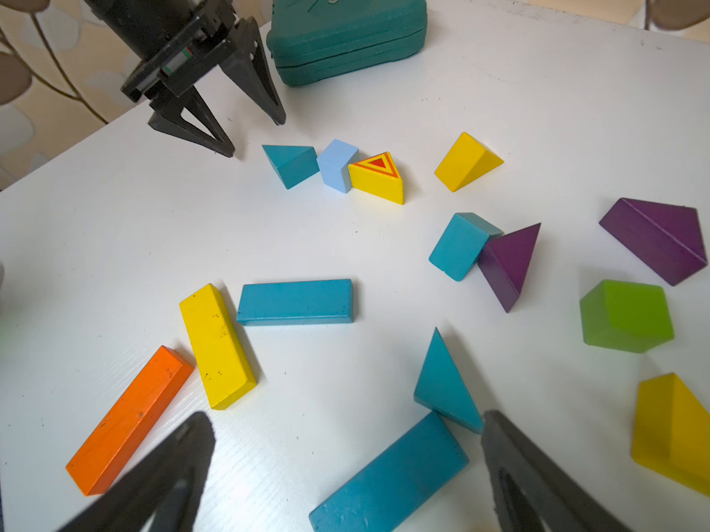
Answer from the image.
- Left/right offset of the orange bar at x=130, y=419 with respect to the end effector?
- 0.153 m to the left
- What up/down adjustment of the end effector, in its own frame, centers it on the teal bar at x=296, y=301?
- 0.041 m down
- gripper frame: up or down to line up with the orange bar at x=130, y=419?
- down
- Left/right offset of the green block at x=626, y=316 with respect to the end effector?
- 0.161 m to the right
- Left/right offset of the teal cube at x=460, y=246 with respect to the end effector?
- 0.087 m to the right
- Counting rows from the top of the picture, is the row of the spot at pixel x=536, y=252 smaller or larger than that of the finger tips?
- smaller
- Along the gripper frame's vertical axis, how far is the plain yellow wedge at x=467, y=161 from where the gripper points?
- 0.044 m up
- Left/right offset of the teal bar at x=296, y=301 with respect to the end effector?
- 0.037 m to the left
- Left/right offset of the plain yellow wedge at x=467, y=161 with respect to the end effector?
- 0.107 m to the right
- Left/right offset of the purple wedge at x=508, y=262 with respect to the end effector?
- 0.109 m to the right
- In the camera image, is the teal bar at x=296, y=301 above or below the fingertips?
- above
